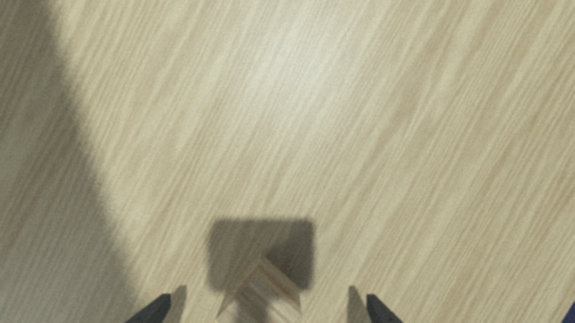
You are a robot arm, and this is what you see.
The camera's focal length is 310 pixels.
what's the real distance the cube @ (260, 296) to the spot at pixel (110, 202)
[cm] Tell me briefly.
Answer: Best guess: 11.2 cm.
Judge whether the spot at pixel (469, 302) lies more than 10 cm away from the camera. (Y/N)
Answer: Y.
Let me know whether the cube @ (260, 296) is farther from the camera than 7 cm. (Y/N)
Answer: Y.
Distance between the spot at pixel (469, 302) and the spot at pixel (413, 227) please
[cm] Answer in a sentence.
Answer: I get 6.4 cm.
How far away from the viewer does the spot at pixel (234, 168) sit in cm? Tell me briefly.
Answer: Roughly 19.4 cm from the viewpoint.
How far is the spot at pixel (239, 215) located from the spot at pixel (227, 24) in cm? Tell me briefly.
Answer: Straight line: 11.8 cm.
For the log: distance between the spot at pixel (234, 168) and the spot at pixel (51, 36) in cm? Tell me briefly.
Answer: Around 13.6 cm.
